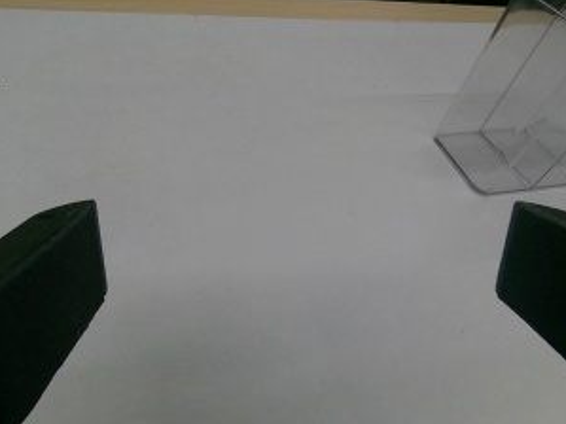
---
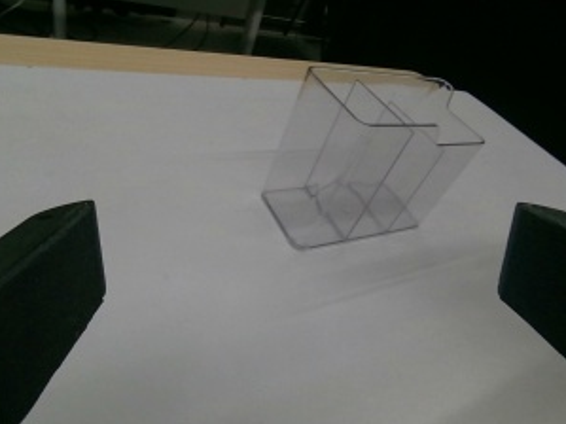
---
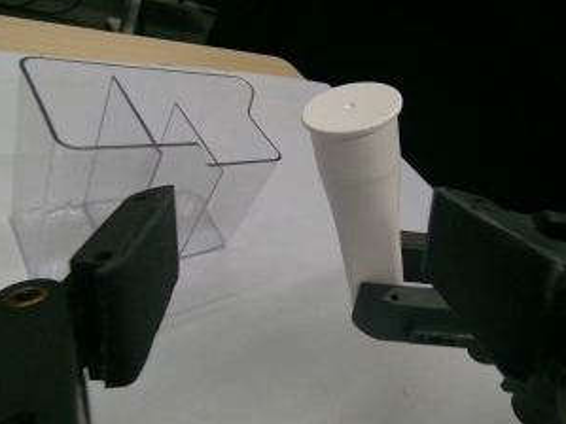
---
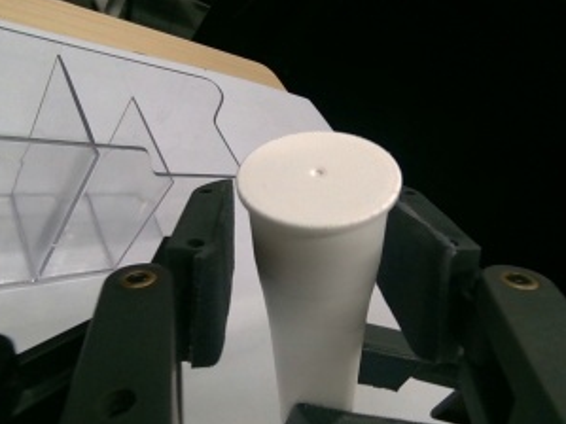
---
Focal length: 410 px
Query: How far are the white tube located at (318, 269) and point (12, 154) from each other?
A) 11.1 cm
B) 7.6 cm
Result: A)
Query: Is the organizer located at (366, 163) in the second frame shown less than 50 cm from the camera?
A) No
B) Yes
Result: B)
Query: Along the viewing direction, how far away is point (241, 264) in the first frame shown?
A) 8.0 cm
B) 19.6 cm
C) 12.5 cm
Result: B)
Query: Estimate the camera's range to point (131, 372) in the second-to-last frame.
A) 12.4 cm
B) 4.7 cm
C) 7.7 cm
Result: C)
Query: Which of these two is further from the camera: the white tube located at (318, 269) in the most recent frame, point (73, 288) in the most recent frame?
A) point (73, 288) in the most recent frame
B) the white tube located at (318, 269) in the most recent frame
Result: A)
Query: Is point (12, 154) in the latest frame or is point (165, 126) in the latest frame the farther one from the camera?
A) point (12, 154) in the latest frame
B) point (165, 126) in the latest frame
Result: B)
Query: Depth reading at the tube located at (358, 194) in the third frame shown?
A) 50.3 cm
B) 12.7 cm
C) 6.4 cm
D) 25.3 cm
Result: B)
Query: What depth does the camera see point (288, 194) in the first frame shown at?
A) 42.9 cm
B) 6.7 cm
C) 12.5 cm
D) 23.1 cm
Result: D)
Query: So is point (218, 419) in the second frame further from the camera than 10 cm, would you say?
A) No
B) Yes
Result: B)
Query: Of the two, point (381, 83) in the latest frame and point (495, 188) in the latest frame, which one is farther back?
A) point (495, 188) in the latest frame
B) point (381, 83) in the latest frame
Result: B)
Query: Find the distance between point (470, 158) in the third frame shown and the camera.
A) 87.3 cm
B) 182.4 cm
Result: A)
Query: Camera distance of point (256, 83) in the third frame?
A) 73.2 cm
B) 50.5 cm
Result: B)
